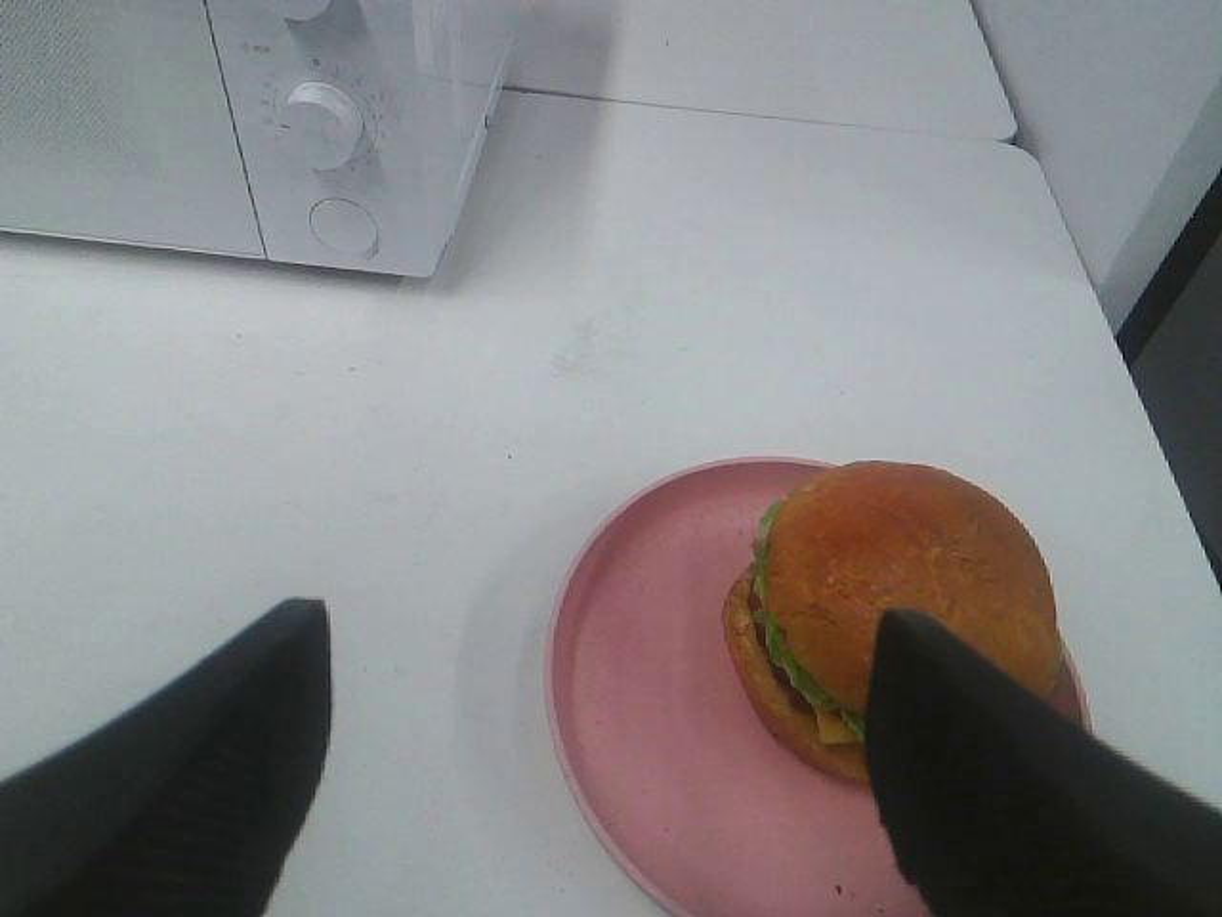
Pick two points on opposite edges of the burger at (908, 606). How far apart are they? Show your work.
Actual size ≈ 11.7 cm
Edge pixels: (734, 660), (1045, 565)
Size in pixels = √((1045 - 734)² + (660 - 565)²) = 325 px
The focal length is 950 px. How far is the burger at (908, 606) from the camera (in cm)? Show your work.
Depth = focal length · actual size / size in pixels = 950 · 11.7 / 325 = 34.2 cm
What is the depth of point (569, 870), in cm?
33.7
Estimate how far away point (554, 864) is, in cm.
33.8
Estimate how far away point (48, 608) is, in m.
0.395
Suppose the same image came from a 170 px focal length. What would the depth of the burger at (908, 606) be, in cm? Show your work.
Depth = focal length · actual size / size in pixels = 170 · 11.7 / 325 = 6.1 cm
